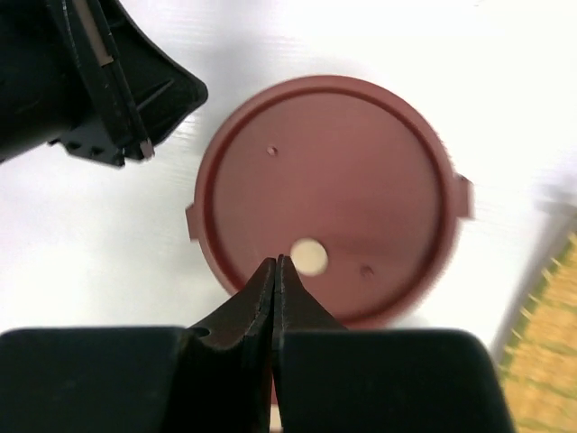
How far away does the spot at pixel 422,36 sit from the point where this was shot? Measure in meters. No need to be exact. About 0.25 m.
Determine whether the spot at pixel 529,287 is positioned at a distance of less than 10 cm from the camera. No.
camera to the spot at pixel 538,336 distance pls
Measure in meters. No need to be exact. About 0.28 m.
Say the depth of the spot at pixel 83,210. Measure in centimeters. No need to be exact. About 33 cm.
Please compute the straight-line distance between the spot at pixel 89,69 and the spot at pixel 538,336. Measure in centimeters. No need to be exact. About 35 cm.
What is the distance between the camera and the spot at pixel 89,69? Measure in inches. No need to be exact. About 6 in.
